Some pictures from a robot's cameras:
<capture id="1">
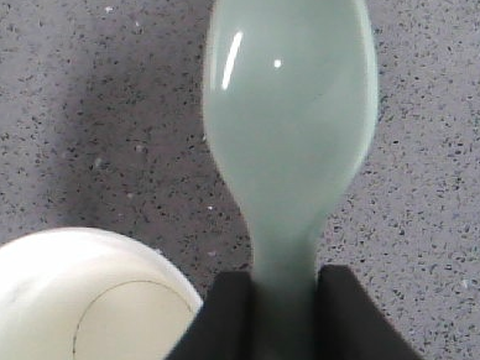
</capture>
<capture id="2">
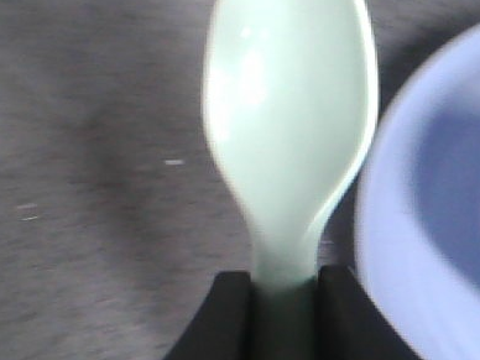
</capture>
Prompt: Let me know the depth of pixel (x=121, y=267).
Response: The depth is 283 millimeters.

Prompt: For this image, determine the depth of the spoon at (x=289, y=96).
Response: It's roughly 129 millimeters from the lens.

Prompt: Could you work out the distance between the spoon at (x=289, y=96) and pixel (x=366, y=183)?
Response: Estimated: 154 millimeters.

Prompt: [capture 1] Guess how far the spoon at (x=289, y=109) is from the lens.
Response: Somewhere near 126 millimeters.

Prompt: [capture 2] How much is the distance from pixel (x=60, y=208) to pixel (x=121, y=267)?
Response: Best guess: 41 millimeters.

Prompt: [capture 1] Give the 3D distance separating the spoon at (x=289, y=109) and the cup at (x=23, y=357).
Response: Around 162 millimeters, point to point.

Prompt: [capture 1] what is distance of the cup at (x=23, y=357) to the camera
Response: Maybe 234 millimeters.

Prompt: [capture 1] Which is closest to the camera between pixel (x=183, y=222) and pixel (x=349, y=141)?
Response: Pixel (x=349, y=141) is closer.

